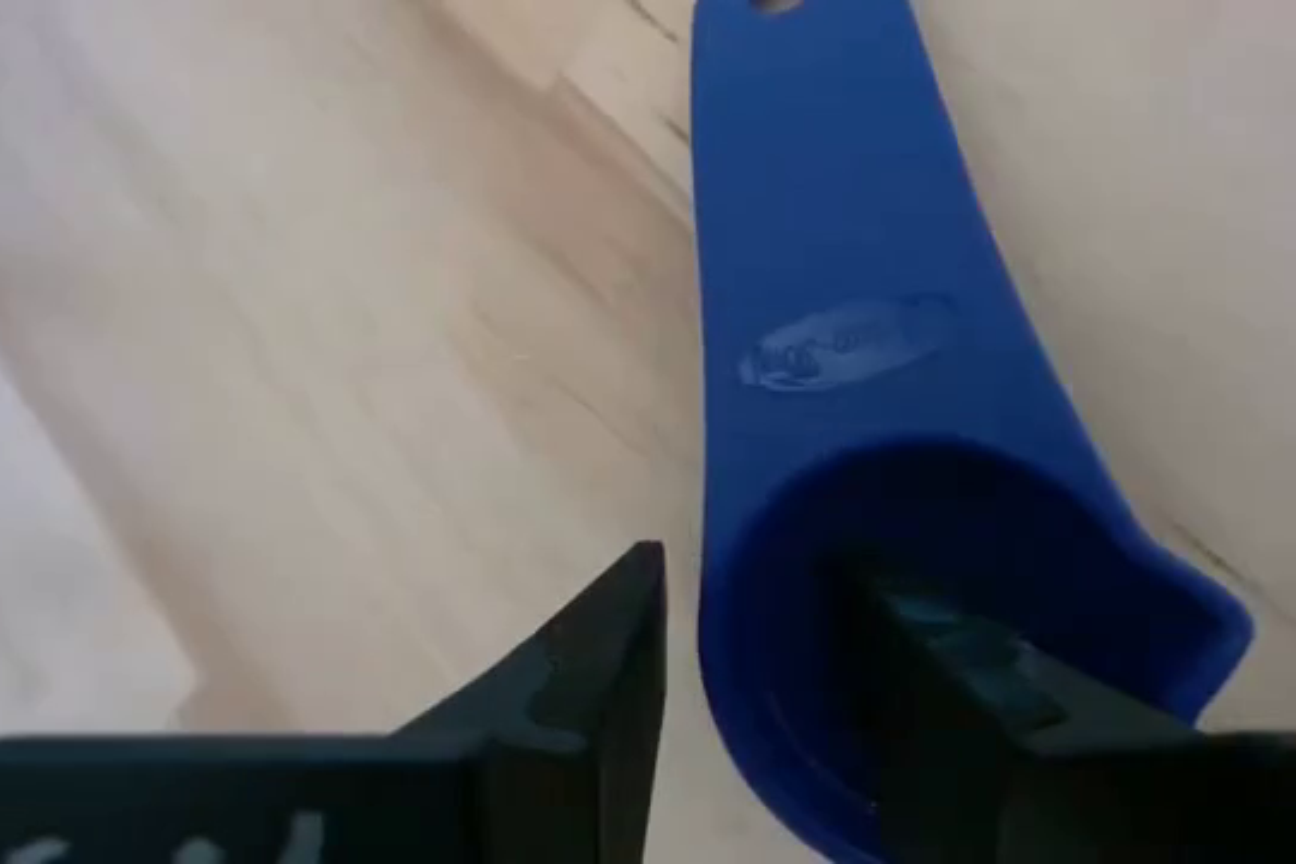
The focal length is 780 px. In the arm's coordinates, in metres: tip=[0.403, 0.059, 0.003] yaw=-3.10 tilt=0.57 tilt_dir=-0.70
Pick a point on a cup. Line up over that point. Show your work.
Cup: at (906, 457)
Going straight down, the gripper lands at: (758, 569)
Gap right in the picture ~ 0.021 m
Gap up in the picture ~ 0.016 m
Picture right, in the arm's axes = (cos(yaw), sin(yaw)) = (cos(-3.10), sin(-3.10)) = (-0.999, -0.042)
Picture up, in the arm's axes = (-sin(yaw), cos(yaw)) = (0.042, -0.999)
Move = gap right * picture right + gap up * picture up = 0.021 * (-0.999, -0.042) + 0.016 * (0.042, -0.999) = (-0.020, -0.017) m
Goal = tip + move = (0.403, 0.059) + (-0.020, -0.017) = (0.383, 0.042) m
Distance to move = sqrt((-0.020)**2 + (-0.017)**2) = 0.026 m
Lined up before moving (within 0.02 m)? 0.026 >= 0.02, so no
